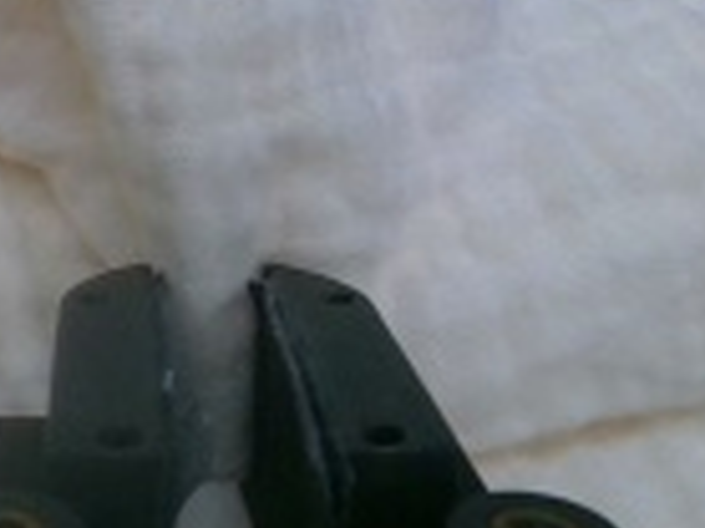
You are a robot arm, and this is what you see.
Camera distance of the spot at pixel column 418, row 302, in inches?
~4.1 inches

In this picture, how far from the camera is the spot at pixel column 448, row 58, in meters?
~0.114 meters

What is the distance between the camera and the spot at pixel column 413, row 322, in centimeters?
~10.3 centimeters

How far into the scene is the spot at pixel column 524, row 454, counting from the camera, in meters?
~0.109 meters

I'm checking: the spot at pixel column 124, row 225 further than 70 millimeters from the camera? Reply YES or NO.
YES

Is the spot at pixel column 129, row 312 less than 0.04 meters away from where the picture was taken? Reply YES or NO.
NO

